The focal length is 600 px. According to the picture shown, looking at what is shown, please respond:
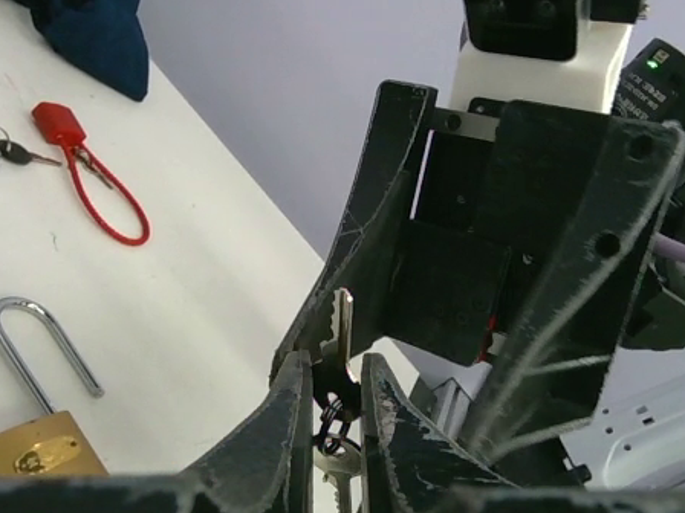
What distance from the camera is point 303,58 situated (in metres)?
0.78

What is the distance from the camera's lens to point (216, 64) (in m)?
0.82

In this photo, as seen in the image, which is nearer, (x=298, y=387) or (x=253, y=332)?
(x=298, y=387)

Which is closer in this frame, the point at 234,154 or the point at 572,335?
the point at 572,335

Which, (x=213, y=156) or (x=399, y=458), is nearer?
(x=399, y=458)

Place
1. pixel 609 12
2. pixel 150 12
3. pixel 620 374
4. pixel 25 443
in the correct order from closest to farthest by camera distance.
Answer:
pixel 609 12 → pixel 25 443 → pixel 620 374 → pixel 150 12

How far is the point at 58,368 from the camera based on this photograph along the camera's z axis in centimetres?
35.7

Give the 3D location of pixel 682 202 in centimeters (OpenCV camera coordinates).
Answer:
(16.1, -2.6, 28.0)

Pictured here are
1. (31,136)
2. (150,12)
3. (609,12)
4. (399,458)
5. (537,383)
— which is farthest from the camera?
(150,12)

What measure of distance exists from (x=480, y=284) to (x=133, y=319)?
29.8 cm

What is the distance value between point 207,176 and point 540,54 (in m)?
0.52

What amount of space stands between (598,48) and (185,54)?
2.386 ft

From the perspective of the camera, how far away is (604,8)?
19.5cm

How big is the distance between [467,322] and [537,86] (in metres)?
0.09

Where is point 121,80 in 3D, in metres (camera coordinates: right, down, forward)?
(-0.234, -0.186, 0.642)

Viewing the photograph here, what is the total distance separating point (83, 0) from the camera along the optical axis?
1.971ft

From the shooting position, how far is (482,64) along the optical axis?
8.87 inches

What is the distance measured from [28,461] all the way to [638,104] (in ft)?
1.07

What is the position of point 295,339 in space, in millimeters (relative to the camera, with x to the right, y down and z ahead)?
(-14, 26, 183)

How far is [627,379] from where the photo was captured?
2.364 feet

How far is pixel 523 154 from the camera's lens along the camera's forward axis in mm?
208

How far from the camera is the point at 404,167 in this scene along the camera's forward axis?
212 mm

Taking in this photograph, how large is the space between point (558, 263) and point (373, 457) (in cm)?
11.1
